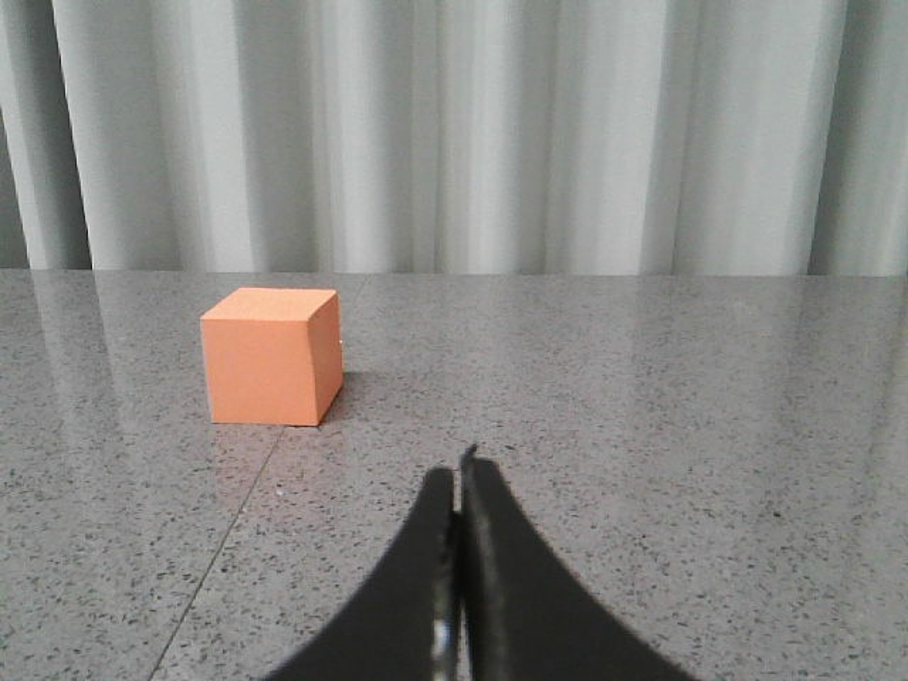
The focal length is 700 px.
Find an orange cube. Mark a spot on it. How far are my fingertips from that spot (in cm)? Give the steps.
Where the fingertips would meet: at (467, 515), depth: about 11.7 cm
Orange cube: at (271, 356), depth: about 37.9 cm
Ahead = object depth - fingertip depth = 37.9 - 11.7 = 26.2 cm
Right of the fingertips: about -9.9 cm
Down from the fingertips: about -1.4 cm
Distance = sqrt(ahead^2 + right^2 + down^2) = sqrt(26.2^2 + (-9.9)^2 + (-1.4)^2) = 28.0 cm
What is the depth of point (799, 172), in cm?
67.3
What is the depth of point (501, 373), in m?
0.46
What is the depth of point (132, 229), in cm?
69.9
